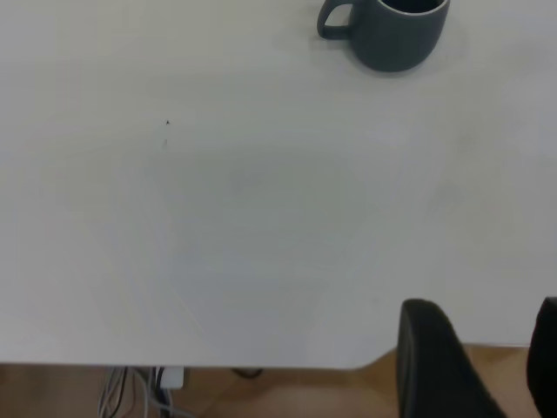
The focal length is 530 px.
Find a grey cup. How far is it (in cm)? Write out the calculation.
Position in the image: (397, 35)
Endpoints: (321, 36), (439, 36)
Size in the image = 439 - 321 = 118 px
Real size ~ 12.0 cm
Depth = focal length * real size / size in the image = 530 * 12.0 / 118 = 53.9 cm
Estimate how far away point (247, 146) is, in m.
0.526
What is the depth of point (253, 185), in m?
0.513
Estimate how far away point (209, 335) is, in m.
0.467
